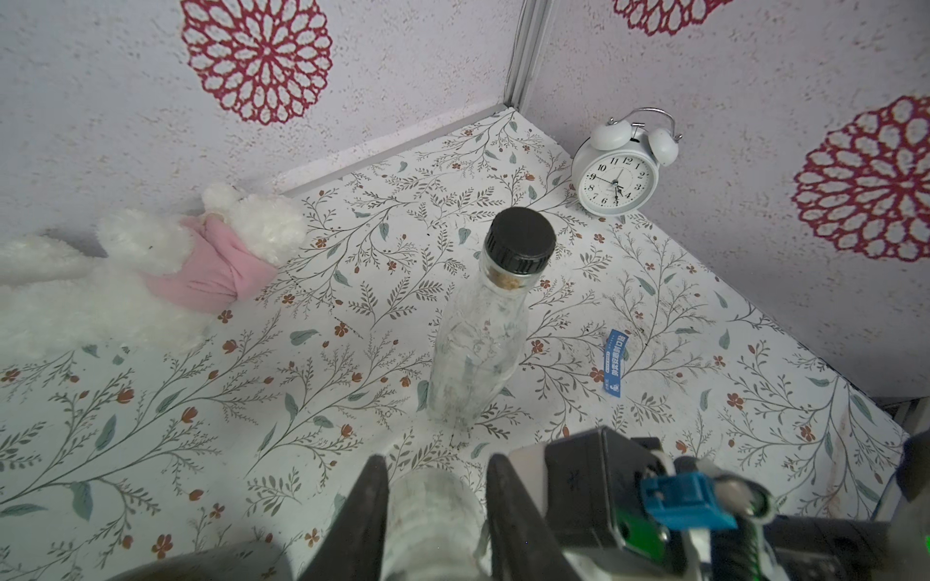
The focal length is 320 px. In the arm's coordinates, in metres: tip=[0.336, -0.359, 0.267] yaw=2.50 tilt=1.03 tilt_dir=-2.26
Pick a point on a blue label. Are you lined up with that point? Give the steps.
Blue label: pixel (615, 347)
Going straight down, the gripper lands at: (420, 493)
Gap right in the picture: about 0.236 m
Gap up in the picture: about 0.145 m
Picture right, in the arm's axes = (cos(yaw), sin(yaw)) = (cos(2.50), sin(2.50)) = (-0.801, 0.598)
Picture up, in the arm's axes = (-sin(yaw), cos(yaw)) = (-0.598, -0.801)
Move = gap right * picture right + gap up * picture up = 0.236 * (-0.801, 0.598) + 0.145 * (-0.598, -0.801) = (-0.276, 0.025) m
New position = tip + move = (0.336, -0.359) + (-0.276, 0.025) = (0.060, -0.334) m
Length of the move = sqrt((-0.276)^2 + 0.025^2) = 0.277 m
Lined up (within 0.02 m)? 0.277 >= 0.02, so no
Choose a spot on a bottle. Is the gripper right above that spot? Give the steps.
Bottle: pixel (486, 317)
Going straight down, the gripper lands at: (420, 493)
Gap right in the picture: about 0.029 m
Gap up in the picture: about 0.075 m
Picture right, in the arm's axes = (cos(yaw), sin(yaw)) = (cos(2.50), sin(2.50)) = (-0.801, 0.598)
Picture up, in the arm's axes = (-sin(yaw), cos(yaw)) = (-0.598, -0.801)
Move = gap right * picture right + gap up * picture up = 0.029 * (-0.801, 0.598) + 0.075 * (-0.598, -0.801) = (-0.068, -0.043) m
New position = tip + move = (0.336, -0.359) + (-0.068, -0.043) = (0.268, -0.402) m
Length of the move = sqrt((-0.068)^2 + (-0.043)^2) = 0.080 m
Lined up (within 0.02 m)? 0.080 >= 0.02, so no
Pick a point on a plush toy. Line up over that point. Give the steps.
Plush toy: pixel (143, 297)
Going straight down, the gripper lands at: (420, 493)
Gap right in the picture: about -0.263 m
Gap up in the picture: about 0.145 m
Picture right, in the arm's axes = (cos(yaw), sin(yaw)) = (cos(2.50), sin(2.50)) = (-0.801, 0.598)
Picture up, in the arm's axes = (-sin(yaw), cos(yaw)) = (-0.598, -0.801)
Move = gap right * picture right + gap up * picture up = -0.263 * (-0.801, 0.598) + 0.145 * (-0.598, -0.801) = (0.124, -0.273) m
New position = tip + move = (0.336, -0.359) + (0.124, -0.273) = (0.460, -0.632) m
Length of the move = sqrt(0.124^2 + (-0.273)^2) = 0.300 m
Lined up to begin with (within 0.02 m)? 0.300 >= 0.02, so no
